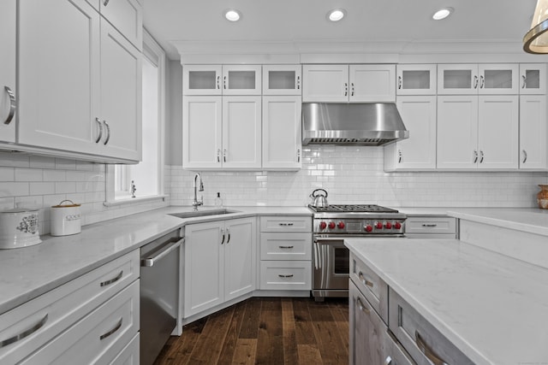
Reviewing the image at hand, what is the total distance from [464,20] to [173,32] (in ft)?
9.75

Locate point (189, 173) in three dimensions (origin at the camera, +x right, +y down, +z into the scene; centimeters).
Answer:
(-109, -12, 352)

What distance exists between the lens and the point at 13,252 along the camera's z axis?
1.21 m

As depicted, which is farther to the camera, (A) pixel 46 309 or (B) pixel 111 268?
(B) pixel 111 268

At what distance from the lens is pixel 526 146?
3.18 m

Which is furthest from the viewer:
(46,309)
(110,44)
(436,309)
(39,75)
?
(110,44)

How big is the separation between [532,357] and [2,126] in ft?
5.47

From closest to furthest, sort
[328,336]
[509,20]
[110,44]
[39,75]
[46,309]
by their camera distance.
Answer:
[46,309], [39,75], [110,44], [328,336], [509,20]

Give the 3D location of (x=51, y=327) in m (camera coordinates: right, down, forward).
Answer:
(-0.73, 0.48, 0.89)

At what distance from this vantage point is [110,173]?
227 centimetres

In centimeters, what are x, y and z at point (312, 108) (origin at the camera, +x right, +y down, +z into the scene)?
(46, -87, 318)

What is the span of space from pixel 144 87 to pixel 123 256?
8.01 ft

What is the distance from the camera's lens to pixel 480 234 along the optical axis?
1365 mm

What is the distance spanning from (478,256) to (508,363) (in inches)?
34.4

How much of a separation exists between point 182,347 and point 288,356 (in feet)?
2.64

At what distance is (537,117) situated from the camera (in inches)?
125

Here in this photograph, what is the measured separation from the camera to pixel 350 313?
149 centimetres

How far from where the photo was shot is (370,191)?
3.55m

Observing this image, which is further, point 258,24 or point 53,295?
point 258,24

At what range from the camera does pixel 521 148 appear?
3.18 meters

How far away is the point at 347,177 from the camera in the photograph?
3557 mm

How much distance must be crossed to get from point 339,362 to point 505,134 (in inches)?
125

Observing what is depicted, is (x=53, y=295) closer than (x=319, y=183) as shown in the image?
Yes
